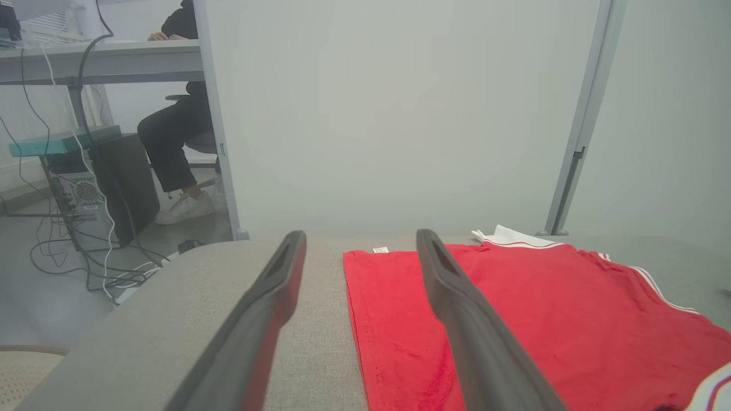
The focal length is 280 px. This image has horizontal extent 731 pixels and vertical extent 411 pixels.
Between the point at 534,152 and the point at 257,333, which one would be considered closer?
the point at 257,333

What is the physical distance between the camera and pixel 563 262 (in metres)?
0.437

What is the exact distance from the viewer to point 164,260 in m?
1.153

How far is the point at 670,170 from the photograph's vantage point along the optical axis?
0.824m

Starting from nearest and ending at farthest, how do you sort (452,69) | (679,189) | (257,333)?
(257,333)
(452,69)
(679,189)

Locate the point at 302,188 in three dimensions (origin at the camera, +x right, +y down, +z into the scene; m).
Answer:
(-0.184, -0.086, 0.806)

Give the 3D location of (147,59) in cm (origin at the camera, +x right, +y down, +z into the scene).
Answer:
(-67.3, -48.4, 81.8)

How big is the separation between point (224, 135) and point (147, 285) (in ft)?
1.542

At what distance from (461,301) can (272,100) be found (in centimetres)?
77.5

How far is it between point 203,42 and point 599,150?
1.118 meters

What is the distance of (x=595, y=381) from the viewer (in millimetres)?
253

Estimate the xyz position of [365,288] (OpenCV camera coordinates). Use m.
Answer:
(-0.002, 0.099, 0.390)

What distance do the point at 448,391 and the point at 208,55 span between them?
0.847 m

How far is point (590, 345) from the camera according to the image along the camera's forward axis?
0.290m

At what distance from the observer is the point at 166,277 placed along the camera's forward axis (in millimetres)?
427

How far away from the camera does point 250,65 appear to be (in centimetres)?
68.7

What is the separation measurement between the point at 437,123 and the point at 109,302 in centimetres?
130.6

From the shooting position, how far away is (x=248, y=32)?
659mm

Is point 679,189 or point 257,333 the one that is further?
point 679,189

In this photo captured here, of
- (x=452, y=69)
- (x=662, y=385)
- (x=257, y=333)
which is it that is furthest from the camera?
(x=452, y=69)

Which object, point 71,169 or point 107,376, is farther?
point 71,169

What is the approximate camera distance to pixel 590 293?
1.203ft

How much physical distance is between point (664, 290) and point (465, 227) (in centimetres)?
50.5
